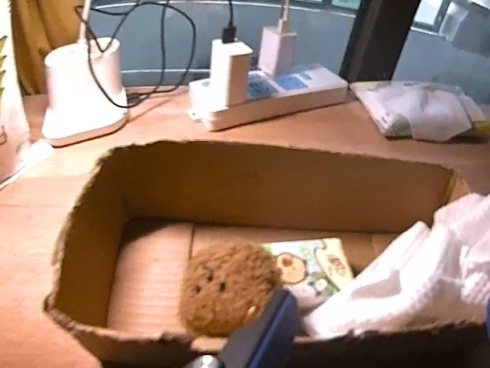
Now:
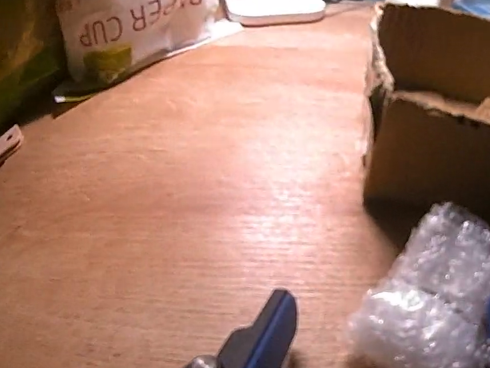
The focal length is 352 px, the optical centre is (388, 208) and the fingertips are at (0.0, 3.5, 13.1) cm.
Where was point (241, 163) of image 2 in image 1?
[26, 322]
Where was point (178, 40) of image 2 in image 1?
out of view
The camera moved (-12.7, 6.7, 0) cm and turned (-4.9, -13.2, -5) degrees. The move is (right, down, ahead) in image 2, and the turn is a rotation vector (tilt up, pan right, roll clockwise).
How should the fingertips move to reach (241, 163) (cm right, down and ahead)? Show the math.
Match in image 1: (26, 322)
Lens distortion: too large to triangulate
Depth ≈ 17.9 cm
Right of the camera ≈ -8.0 cm
Down from the camera ≈ -2.5 cm
From the fingertips = (right, down, depth) − fingertips = (-8.0, -2.5, 17.9) − (0.0, 3.5, 13.1) = (-8.0, -6.0, 4.8) cm
Between the fingers? no
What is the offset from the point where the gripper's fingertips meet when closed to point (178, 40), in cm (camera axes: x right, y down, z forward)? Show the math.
Match in image 1: out of view, so can't triangulate
Depth ≈ 22.9 cm
Right of the camera ≈ -17.4 cm
Down from the camera ≈ -13.9 cm
From the fingertips = (right, down, depth) − fingertips = (-17.4, -13.9, 22.9) − (0.0, 3.5, 13.1) = (-17.4, -17.4, 9.8) cm
Between the fingers? no
